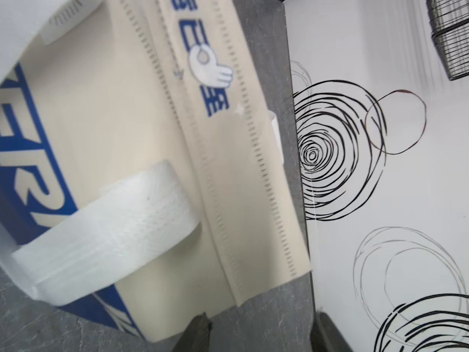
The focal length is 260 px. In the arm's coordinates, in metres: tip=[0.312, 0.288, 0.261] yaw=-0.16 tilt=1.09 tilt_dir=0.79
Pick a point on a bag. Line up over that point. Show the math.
Bag: pixel (123, 141)
Going straight down, the gripper lands at: (218, 317)
Error right in the image ≈ -0.049 m
Error up in the image ≈ 0.061 m
Image right, in the arm's axes = (cos(yaw), sin(yaw)) = (cos(-0.16), sin(-0.16)) = (0.987, -0.159)
Image up, in the arm's axes = (-sin(yaw), cos(yaw)) = (0.159, 0.987)
Move = error right × image right + error up × image up = -0.049 × (0.987, -0.159) + 0.061 × (0.159, 0.987) = (-0.039, 0.068) m
New position = tip + move = (0.312, 0.288) + (-0.039, 0.068) = (0.273, 0.356) m
Distance to move = √((-0.039)² + 0.068²) = 0.078 m
Already lined up (within 0.02 m)? 0.078 ≥ 0.02, so no
